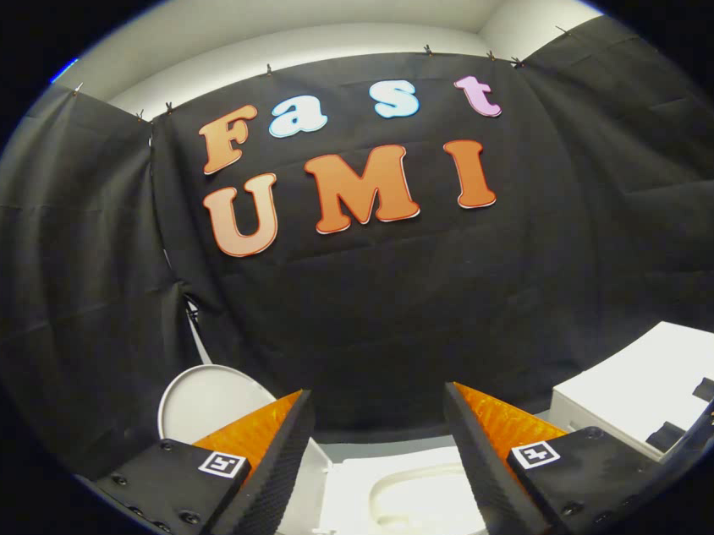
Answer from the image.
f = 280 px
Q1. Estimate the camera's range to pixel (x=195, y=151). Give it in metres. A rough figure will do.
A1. Roughly 0.98 m.

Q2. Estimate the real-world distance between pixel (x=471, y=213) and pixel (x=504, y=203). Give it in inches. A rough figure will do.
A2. They're about 6 in apart.

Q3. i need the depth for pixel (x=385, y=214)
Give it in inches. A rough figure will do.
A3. I'd estimate 39 in.

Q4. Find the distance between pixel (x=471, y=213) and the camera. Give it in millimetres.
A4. Roughly 995 mm.

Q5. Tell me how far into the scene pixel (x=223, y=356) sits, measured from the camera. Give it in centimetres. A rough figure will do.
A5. Pixel (x=223, y=356) sits about 120 cm away.

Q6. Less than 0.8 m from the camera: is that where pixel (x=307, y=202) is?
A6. no

